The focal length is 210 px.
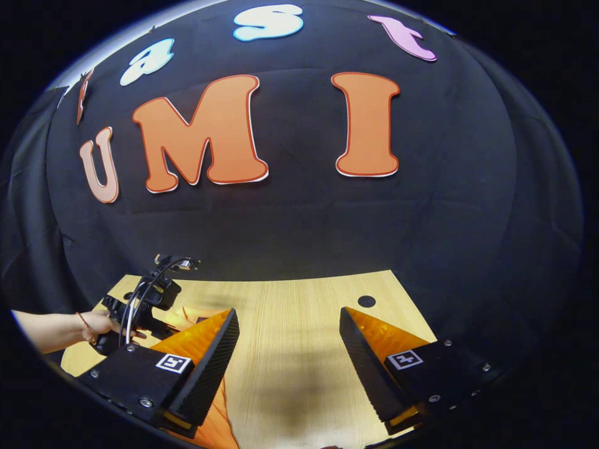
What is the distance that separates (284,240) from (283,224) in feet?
0.197

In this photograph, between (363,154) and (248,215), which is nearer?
(363,154)

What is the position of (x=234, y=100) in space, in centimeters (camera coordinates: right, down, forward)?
(-13.9, -32.4, 35.8)

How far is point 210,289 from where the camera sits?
0.615m

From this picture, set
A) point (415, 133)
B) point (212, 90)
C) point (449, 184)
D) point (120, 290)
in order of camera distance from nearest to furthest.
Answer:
1. point (212, 90)
2. point (415, 133)
3. point (449, 184)
4. point (120, 290)

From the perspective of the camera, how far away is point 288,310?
512 millimetres

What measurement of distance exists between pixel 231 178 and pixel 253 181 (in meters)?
0.057

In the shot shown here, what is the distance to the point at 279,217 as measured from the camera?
0.522 m

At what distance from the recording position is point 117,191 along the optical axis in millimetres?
452

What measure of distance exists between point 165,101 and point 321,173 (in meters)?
0.474

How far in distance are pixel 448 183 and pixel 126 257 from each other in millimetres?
1225

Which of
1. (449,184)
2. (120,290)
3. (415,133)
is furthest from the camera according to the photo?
(120,290)

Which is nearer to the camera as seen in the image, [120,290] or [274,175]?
[274,175]

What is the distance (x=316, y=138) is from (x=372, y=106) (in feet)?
0.558

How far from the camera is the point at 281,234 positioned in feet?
1.809

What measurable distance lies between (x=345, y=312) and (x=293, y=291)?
486 mm

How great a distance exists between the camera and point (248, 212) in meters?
0.511

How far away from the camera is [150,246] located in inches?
22.46

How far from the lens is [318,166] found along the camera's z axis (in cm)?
44.9

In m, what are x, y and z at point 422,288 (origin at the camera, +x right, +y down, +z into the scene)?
(0.503, 0.285, 0.662)

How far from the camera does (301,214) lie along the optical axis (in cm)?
51.7

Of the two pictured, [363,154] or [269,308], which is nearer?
[363,154]

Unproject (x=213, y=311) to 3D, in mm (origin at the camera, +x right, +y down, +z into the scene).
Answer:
(-254, 296, 507)
